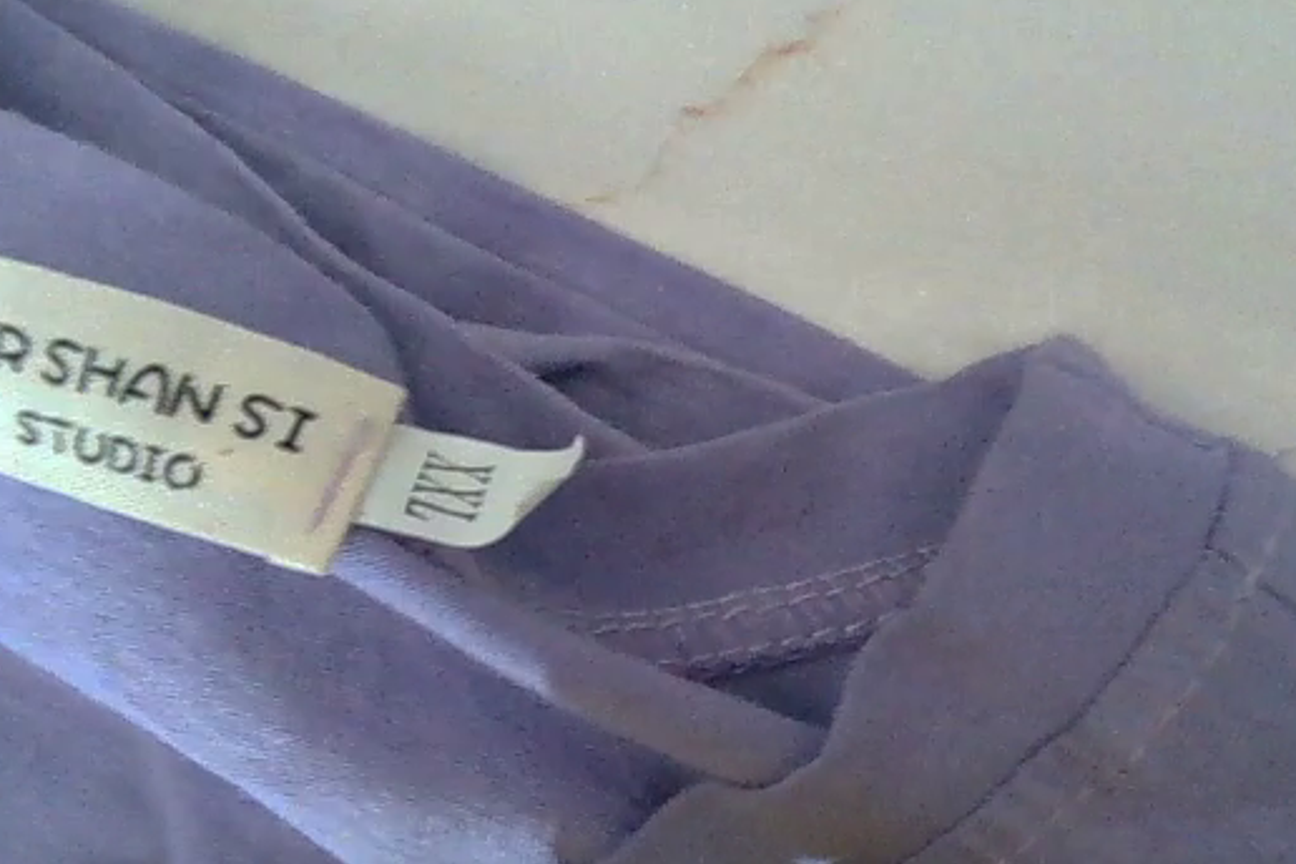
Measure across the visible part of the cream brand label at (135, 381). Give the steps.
Physical size ~ 1.7 cm
Endpoints: (96, 506), (161, 303)
Apparent size = sqrt((161 - 96)**2 + (506 - 303)**2) = 213 px
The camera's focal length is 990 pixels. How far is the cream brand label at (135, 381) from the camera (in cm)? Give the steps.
Depth = focal length * physical size / apparent size = 990 * 1.7 / 213 = 7.9 cm
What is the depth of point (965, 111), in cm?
9.8
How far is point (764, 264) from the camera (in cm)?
10.4
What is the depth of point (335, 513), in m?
0.080
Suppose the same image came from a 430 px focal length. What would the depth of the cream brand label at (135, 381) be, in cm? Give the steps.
Depth = focal length * physical size / apparent size = 430 * 1.7 / 213 = 3.4 cm
